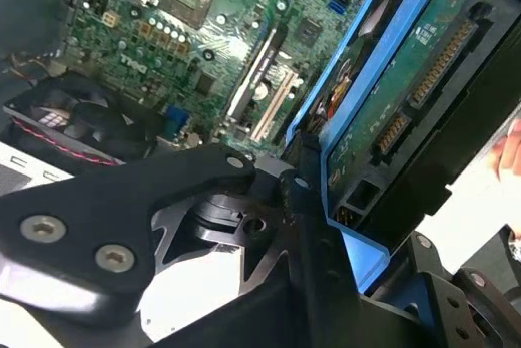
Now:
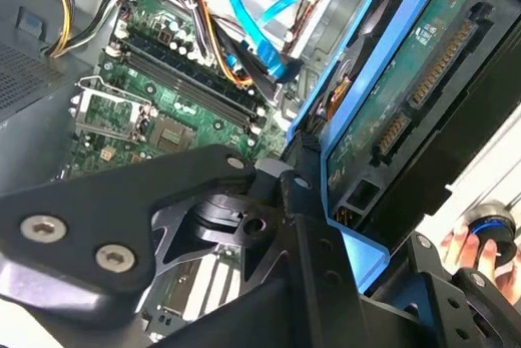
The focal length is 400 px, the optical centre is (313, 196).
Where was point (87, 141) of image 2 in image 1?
[87, 2]
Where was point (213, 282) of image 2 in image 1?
hidden
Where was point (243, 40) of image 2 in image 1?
out of view
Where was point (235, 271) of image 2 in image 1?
hidden
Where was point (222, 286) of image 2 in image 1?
hidden
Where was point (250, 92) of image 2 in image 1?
out of view
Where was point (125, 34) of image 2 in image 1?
out of view
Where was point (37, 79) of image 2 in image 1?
out of view
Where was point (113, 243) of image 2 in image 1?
on the gripper
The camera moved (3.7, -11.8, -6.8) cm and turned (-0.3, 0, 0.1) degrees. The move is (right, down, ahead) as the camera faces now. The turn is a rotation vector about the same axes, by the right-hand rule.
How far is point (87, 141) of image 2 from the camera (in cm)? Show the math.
In image 1: (87, 2)
Lens distortion: small
Corrected for the turn = (87, 2) rotated by (0.3, 0, -0.1) degrees = (86, 0)
Parallax in y = 0 - 141 = -141 px
Pixels from centre = 0 - 196 = -196 px
Depth = (focal length * move down - pixels from centre * move ahead) / parallax = (400 * (-11.8) - (-196) * (-6.8)) / (-141) = (-4720 - 1332.8) / (-141) = -6052.8 / (-141) = 42.9 cm
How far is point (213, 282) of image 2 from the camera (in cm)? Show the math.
In image 1: hidden, so can't triangulate
Estimated depth ~ 47.9 cm
